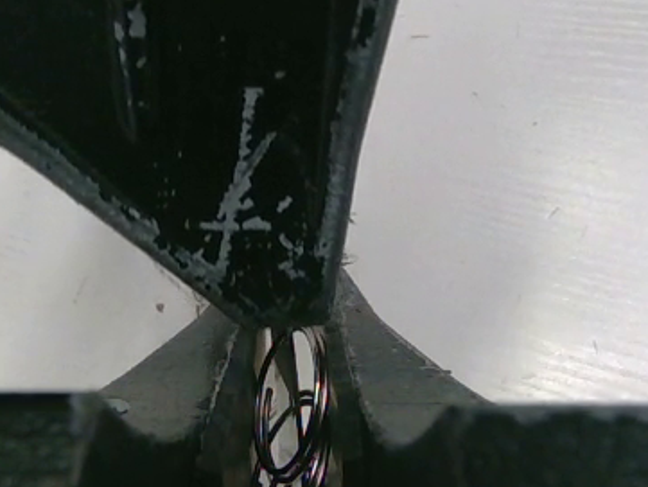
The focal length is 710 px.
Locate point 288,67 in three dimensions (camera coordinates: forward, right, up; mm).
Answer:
(75, -4, 19)

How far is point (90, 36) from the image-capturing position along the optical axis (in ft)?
0.22

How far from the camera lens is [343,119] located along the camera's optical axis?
0.261ft

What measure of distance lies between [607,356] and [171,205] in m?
0.18

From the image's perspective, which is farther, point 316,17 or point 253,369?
point 253,369

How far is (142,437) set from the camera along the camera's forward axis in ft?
0.14

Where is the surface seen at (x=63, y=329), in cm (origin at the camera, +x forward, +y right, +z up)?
(27.2, -10.1, -3.3)

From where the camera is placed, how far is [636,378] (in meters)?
0.22

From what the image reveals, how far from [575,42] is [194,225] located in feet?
0.70

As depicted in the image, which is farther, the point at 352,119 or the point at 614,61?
the point at 614,61

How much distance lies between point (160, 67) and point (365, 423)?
4.1cm

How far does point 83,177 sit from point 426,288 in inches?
6.91

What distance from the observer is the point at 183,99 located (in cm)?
7.5

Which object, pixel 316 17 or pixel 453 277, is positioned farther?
pixel 453 277

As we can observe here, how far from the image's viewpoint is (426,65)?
268 mm

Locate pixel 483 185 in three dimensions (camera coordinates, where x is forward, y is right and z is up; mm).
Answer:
(247, 55, 20)

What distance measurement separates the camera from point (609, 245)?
9.05 inches

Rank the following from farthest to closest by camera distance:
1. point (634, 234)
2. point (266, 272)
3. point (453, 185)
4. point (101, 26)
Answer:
point (453, 185), point (634, 234), point (266, 272), point (101, 26)

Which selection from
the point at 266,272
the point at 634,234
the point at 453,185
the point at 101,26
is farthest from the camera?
the point at 453,185

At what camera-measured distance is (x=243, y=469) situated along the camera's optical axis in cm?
8.7

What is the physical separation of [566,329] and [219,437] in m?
0.18

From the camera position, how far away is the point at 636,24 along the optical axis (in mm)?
251
